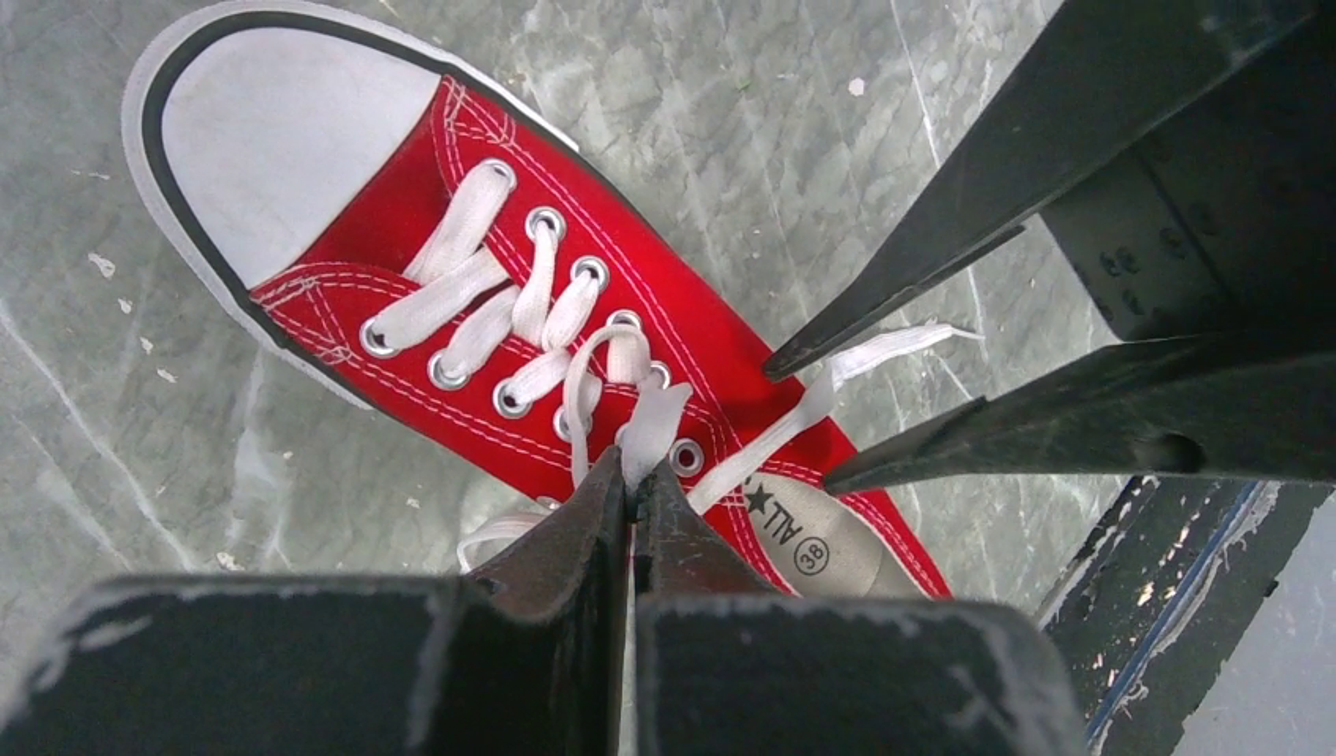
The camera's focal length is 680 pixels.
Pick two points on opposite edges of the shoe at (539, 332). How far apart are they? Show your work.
Real size ≈ 7.7 cm
Opposite edges: (461, 456), (624, 199)
Size in the image = √((624 - 461)² + (456 - 199)²) = 304 px
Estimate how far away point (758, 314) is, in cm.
23.8
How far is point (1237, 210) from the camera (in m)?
0.10
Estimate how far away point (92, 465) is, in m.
0.17
